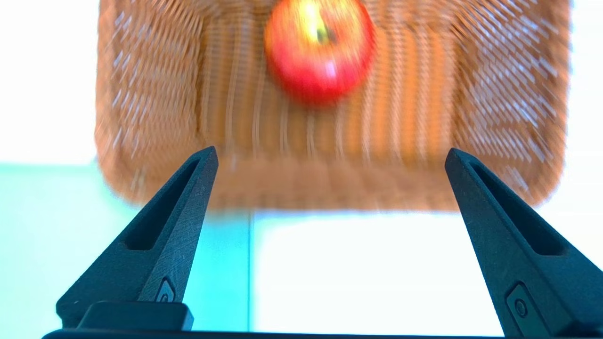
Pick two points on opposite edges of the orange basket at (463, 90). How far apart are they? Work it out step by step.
True span ~ 30.2 cm
Edges: (96, 105), (565, 105)
Span in pixels = 565 - 96 = 469 px
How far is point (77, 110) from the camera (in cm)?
28.5
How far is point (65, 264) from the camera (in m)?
0.277
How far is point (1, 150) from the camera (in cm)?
28.3
